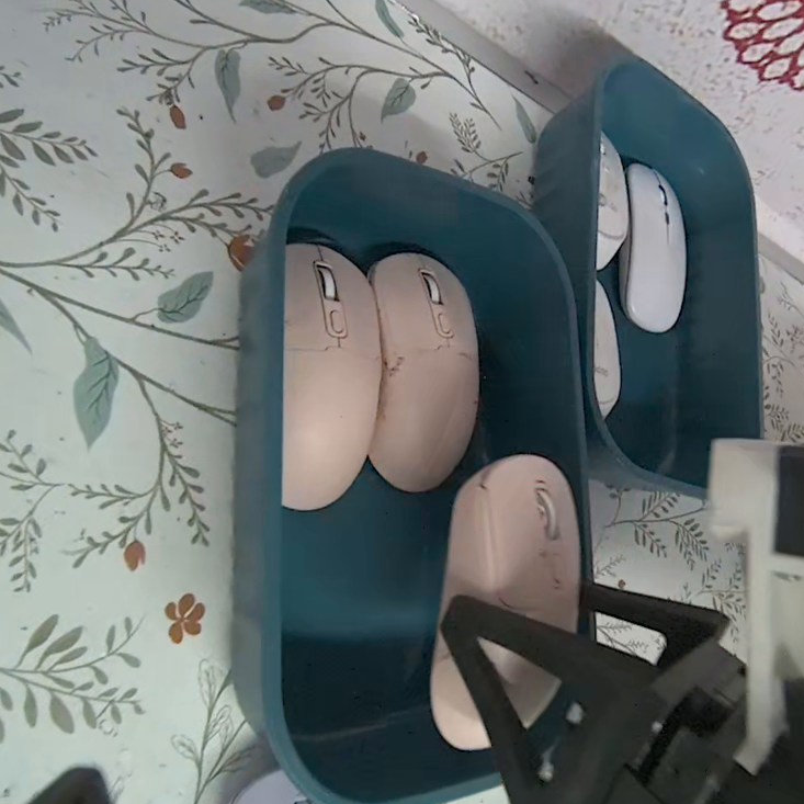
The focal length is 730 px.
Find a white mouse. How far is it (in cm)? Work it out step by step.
Location: (654, 253)
Opposite edges: (653, 170), (653, 331)
Size in the image = 331 - 170 = 161 px
True size ≈ 10.8 cm
Distance from the camera = focal length * true size / size in the image = 730 * 10.8 / 161 = 49.0 cm
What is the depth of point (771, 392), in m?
0.606
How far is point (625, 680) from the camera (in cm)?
22.1
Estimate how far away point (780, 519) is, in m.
0.214
